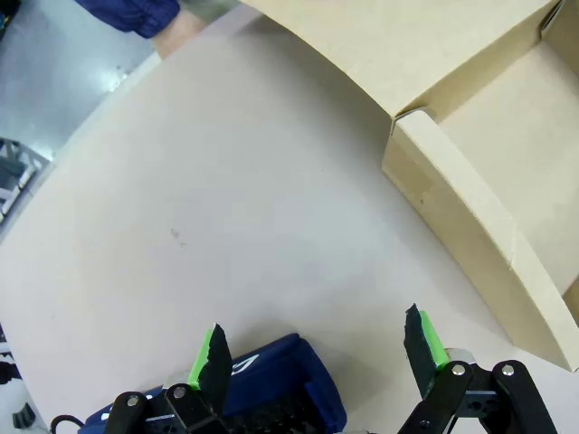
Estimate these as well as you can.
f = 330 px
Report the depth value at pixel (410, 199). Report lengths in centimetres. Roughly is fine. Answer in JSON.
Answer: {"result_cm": 23}
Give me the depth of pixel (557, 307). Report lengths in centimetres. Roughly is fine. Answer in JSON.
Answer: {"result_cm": 13}
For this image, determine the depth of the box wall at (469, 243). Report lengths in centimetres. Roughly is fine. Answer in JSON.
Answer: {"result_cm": 17}
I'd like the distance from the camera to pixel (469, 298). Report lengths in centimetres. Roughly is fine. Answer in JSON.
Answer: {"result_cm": 22}
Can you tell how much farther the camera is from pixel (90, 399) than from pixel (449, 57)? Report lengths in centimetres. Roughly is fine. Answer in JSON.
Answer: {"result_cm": 10}
